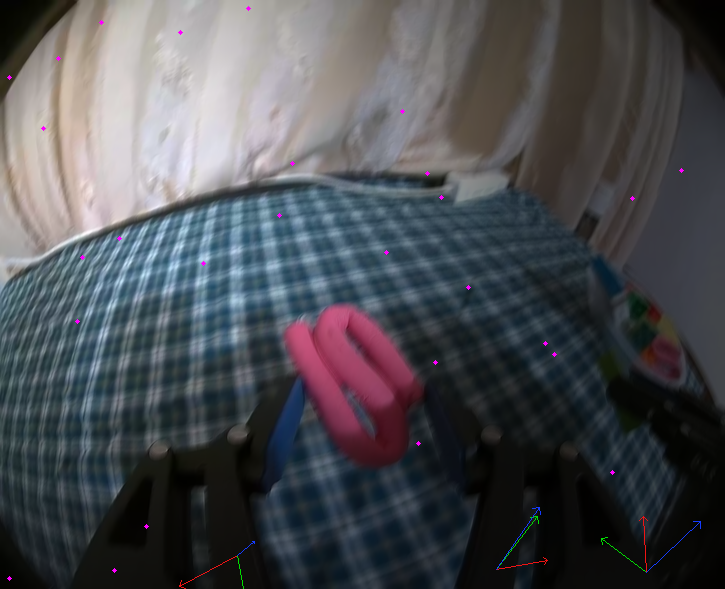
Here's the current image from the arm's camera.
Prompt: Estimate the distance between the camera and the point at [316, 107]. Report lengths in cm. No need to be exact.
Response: 32

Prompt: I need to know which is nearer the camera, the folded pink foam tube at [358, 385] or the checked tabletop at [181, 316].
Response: folded pink foam tube

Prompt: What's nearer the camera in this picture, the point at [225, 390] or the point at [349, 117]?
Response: point at [225, 390]

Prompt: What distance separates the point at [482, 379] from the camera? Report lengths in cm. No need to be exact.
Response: 20

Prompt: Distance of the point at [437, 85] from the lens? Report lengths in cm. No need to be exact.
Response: 33

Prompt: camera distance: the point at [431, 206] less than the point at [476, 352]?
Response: nope

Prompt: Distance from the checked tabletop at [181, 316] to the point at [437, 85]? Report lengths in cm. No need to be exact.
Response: 47

